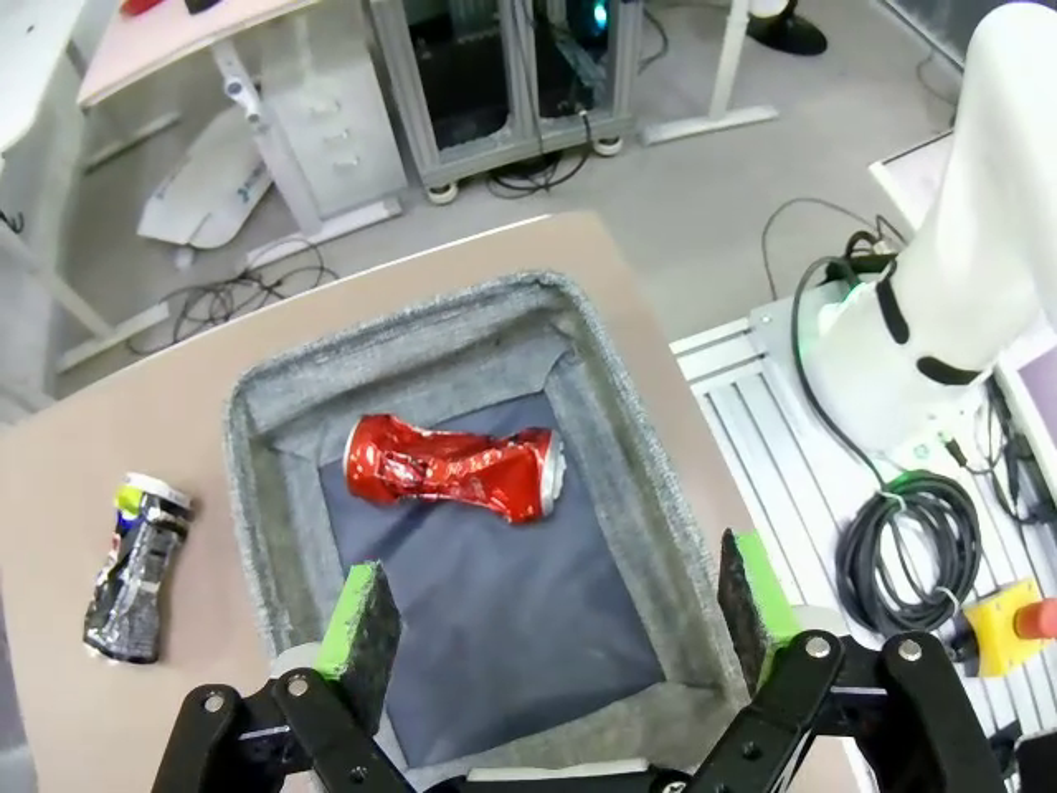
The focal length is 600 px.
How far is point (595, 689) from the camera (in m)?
0.322
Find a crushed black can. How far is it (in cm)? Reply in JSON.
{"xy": [141, 560], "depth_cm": 32.3}
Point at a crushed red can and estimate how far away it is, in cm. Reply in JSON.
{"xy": [448, 468], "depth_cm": 33.6}
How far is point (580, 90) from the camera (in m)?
1.569
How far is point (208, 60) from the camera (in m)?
1.951
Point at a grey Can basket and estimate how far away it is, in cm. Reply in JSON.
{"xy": [248, 481], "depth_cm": 31.2}
